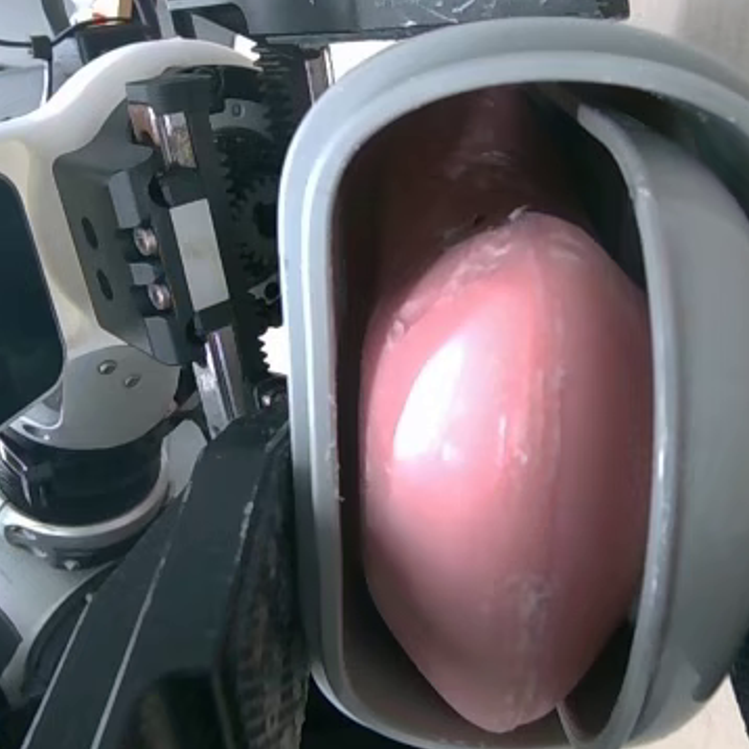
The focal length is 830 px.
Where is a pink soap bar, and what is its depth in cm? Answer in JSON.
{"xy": [503, 358], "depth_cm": 5.9}
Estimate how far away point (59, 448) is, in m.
0.273
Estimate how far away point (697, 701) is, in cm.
6.8
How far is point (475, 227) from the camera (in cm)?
7.0
